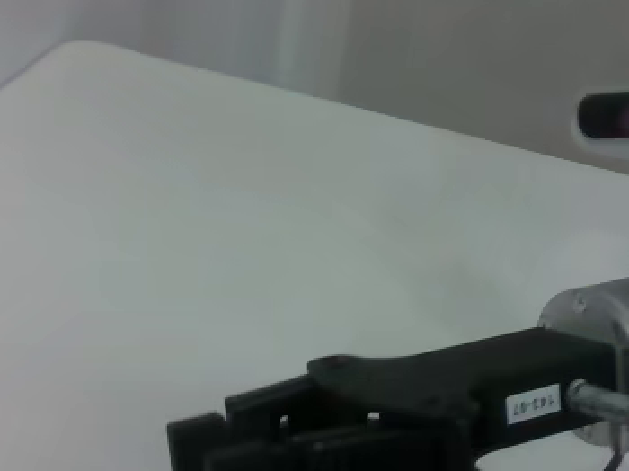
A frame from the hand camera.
The camera is separated from the spot at (119, 322) by 54.7 cm.
The estimated depth of the spot at (396, 45) from the camera is 150.3 cm.
The spot at (595, 18) lies at a distance from the spot at (263, 373) of about 102.9 cm.
Along the camera's viewing axis, the spot at (351, 259) is 61.7 cm out.
In camera coordinates, the spot at (439, 453) has a depth of 34.5 cm.
The spot at (263, 373) and the spot at (595, 18) differ in depth, and the closer of them is the spot at (263, 373).
